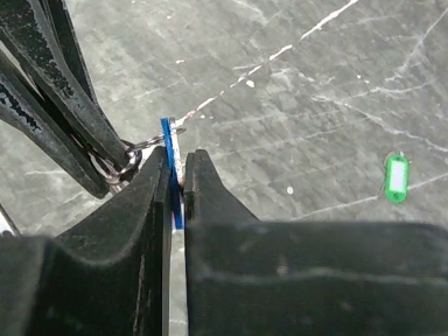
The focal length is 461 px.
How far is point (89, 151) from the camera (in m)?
0.137
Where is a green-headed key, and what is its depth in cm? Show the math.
Location: (395, 177)
Edges: (396, 153), (396, 203)
Apparent size = 203 - 153 = 50 px
Actual size ≈ 5.1 cm
Distance = focal length × actual size / apparent size = 461 × 5.1 / 50 = 47.0 cm
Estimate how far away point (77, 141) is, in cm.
13.5
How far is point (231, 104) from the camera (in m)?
0.456
